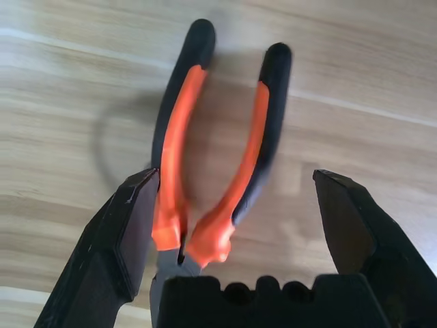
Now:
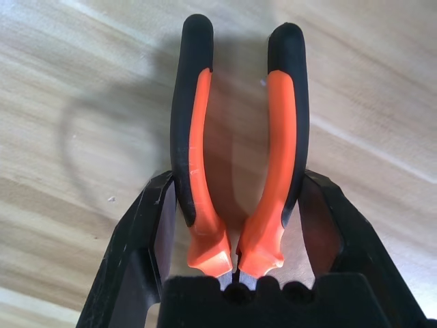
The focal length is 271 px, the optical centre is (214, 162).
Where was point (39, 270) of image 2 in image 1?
[53, 267]
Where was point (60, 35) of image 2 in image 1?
[20, 64]
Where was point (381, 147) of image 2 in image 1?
[323, 93]
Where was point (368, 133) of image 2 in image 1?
[306, 83]
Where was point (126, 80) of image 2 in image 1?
[82, 88]
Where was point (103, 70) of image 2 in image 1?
[62, 85]
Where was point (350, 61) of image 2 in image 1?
[270, 22]
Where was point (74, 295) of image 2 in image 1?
hidden
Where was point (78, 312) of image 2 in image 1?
hidden
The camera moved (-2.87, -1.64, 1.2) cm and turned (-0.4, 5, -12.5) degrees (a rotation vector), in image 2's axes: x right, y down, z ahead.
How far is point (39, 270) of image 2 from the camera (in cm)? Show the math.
Same point in image 1: (53, 267)
Lens distortion: small
Corrected for the turn = (53, 267) rotated by (0.4, -5, 12.5) degrees = (-1, 229)
Shift in y = 229 - 270 = -41 px
Pixels from centre = 229 - 162 = 67 px
Depth = (focal length * move down - pixels from centre * move ahead) / shift = (271 * (-1.64) - 67 * 1.2) / (-41) = (-444.44 - 80.4) / (-41) = -524.84 / (-41) = 12.8 cm
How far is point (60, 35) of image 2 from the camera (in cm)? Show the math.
Same point in image 1: (20, 64)
Lens distortion: small
Corrected for the turn = (20, 64) rotated by (0.4, -5, 12.5) degrees = (10, 10)
Shift in x = 10 - 60 = -50 px
Pixels from centre = 10 - 214 = -204 px
Depth = (focal length * move right - pixels from centre * move ahead) / shift = (271 * (-2.87) - (-204) * 1.2) / (-50) = (-777.77 - (-244.8)) / (-50) = -532.97 / (-50) = 10.7 cm
